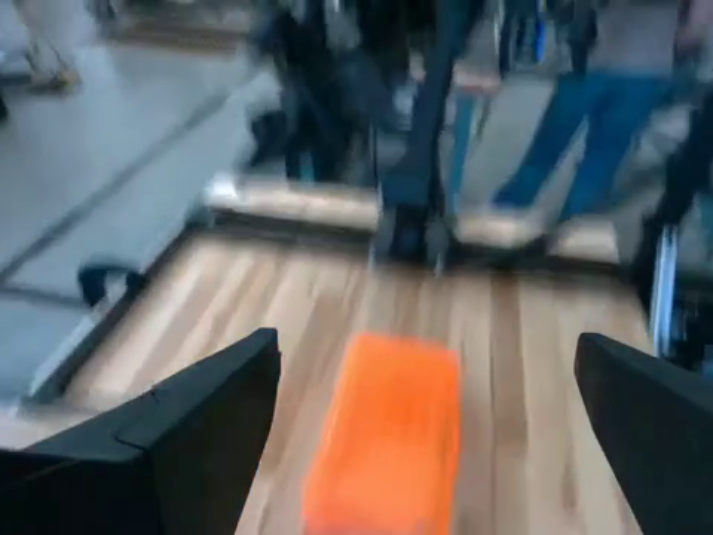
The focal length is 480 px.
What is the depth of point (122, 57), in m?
4.17
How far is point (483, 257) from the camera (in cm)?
76.8
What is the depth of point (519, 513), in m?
0.48
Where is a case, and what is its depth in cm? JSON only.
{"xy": [389, 428], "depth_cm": 47.7}
